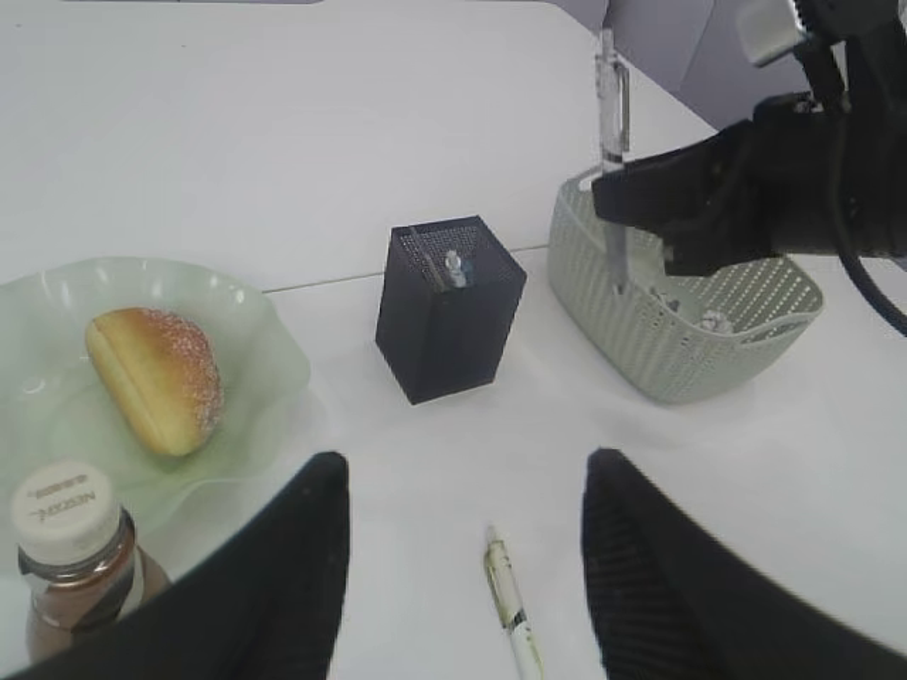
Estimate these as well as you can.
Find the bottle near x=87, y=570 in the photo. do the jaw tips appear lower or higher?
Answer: The jaw tips are higher in the photo.
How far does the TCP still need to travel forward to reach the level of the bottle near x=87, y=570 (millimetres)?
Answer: Around 92 mm to go.
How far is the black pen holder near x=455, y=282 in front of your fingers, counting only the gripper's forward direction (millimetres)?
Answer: Estimated 320 mm.
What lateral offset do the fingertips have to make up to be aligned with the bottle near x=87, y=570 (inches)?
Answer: Roughly 5.1 in left.
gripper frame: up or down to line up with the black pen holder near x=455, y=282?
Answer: It's down in the gripper's frame.
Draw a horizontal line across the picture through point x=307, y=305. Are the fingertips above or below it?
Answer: In the picture, the fingertips are below point x=307, y=305.
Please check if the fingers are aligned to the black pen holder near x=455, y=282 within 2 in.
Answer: No
